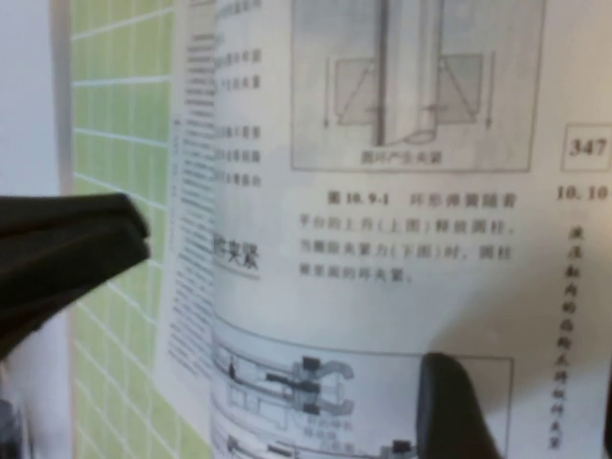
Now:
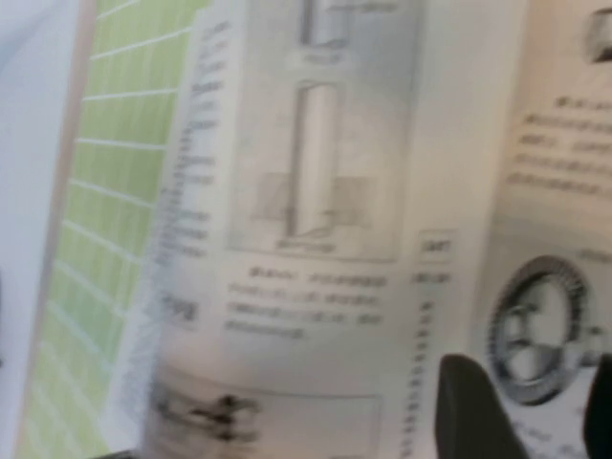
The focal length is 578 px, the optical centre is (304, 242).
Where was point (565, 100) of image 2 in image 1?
out of view
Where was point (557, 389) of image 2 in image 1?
out of view
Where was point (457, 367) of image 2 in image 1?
on the gripper
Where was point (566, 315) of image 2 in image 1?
out of view
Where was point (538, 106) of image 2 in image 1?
out of view
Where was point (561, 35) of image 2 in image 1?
out of view
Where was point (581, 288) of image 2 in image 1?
out of view
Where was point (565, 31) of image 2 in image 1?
out of view
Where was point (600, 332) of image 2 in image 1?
out of view
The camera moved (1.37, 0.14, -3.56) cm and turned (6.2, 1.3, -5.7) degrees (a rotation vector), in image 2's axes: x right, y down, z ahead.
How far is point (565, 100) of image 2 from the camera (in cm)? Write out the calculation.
In image 1: out of view, so can't triangulate
Depth ≈ 18.6 cm
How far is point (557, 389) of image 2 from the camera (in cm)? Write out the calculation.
In image 1: out of view, so can't triangulate
Depth ≈ 17.3 cm
